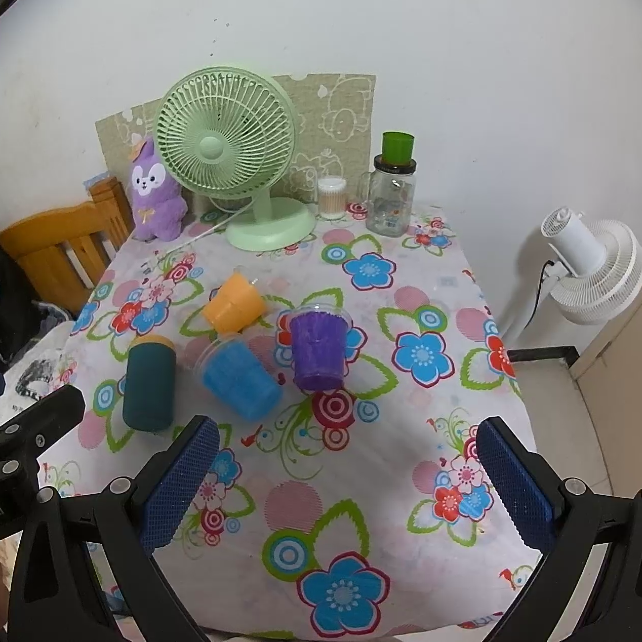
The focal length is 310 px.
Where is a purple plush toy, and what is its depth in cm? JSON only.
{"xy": [159, 208], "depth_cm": 50.5}
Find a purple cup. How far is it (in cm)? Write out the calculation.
Position in the image: (319, 327)
Endpoints: (291, 347), (346, 347)
Size in the image = 346 − 291 = 55 px
Real size ≈ 6.0 cm
Depth = focal length × real size ÷ size in the image = 310 × 6.0 ÷ 55 = 33.8 cm
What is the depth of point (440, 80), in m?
0.436
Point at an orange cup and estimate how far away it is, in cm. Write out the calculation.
Position in the image: (238, 302)
Endpoints: (213, 328), (255, 286)
Size in the image = √((255 − 213)² + (328 − 286)²) = 59 px
Real size ≈ 7.5 cm
Depth = focal length × real size ÷ size in the image = 310 × 7.5 ÷ 59 = 39.4 cm
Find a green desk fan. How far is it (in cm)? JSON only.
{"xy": [224, 128], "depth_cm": 31.6}
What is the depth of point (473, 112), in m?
0.485
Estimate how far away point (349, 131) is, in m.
0.524
